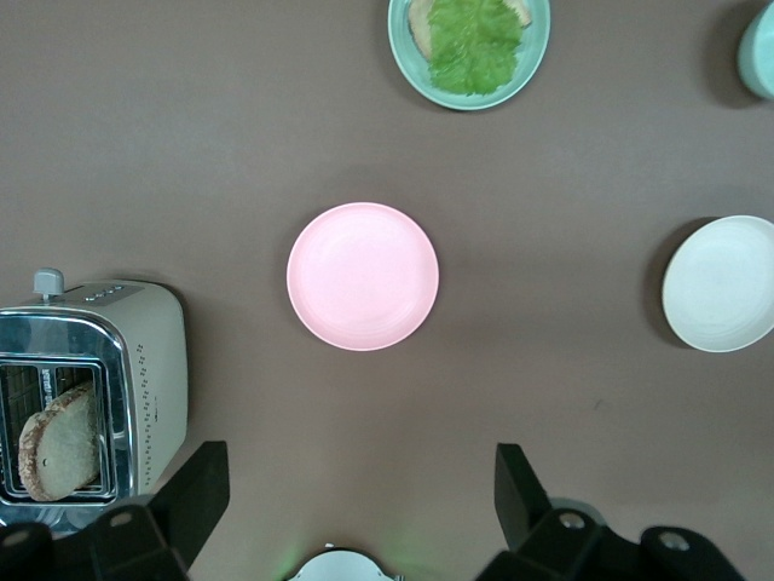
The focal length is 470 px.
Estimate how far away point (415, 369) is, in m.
0.677
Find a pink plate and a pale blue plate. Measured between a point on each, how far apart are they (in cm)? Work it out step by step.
Pink plate: pixel (360, 265), depth ≈ 63.6 cm
Pale blue plate: pixel (530, 51), depth ≈ 58.2 cm
Offset in the image plane ≈ 34.1 cm
Depth offset = 63.6 − 58.2 = 5.4 cm
Total distance = √(offset in the image plane² + depth offset²) = √(34.1² + 5.4²) = 34.5 cm
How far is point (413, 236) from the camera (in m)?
0.628
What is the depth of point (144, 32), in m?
0.558
